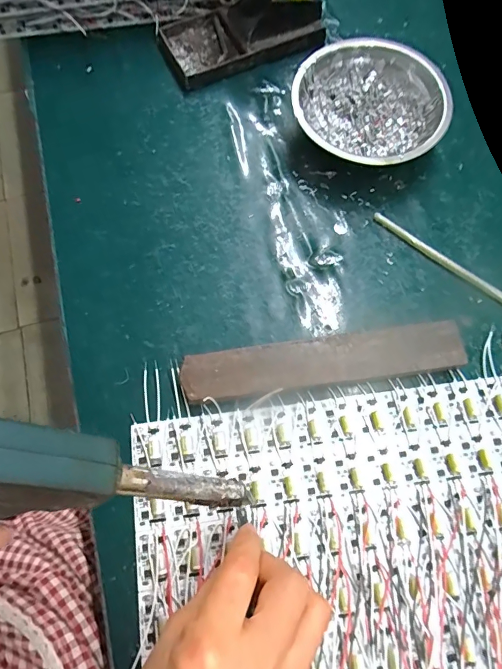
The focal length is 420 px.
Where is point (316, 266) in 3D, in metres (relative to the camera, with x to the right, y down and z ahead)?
(0.052, -0.054, 0.336)

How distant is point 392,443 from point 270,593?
0.13 m

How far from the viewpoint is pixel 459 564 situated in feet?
0.89

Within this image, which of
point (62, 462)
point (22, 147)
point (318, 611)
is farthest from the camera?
point (22, 147)

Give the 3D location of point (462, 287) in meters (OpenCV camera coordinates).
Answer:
(0.166, -0.037, 0.332)

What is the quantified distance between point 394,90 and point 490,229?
0.15m

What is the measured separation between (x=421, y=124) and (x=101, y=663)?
0.49 m

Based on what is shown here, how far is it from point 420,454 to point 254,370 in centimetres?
12.9

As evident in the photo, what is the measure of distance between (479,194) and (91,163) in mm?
331

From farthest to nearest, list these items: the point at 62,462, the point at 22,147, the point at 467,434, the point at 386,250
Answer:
the point at 22,147
the point at 386,250
the point at 467,434
the point at 62,462

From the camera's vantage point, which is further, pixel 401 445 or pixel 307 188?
pixel 307 188

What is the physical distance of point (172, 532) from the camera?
0.28 m

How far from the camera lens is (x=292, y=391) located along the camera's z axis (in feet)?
0.98

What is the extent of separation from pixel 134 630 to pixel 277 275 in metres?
0.26

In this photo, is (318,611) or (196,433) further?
(196,433)

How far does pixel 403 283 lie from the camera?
333 mm

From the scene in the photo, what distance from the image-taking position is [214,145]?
1.211ft

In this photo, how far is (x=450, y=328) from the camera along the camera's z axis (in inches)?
11.98

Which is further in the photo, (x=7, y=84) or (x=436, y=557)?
(x=7, y=84)

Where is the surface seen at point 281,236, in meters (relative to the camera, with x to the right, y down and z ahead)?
(0.025, -0.080, 0.343)

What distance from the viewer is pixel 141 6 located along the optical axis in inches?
15.41

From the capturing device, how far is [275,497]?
284 millimetres

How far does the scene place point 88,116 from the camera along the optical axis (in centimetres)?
38.8
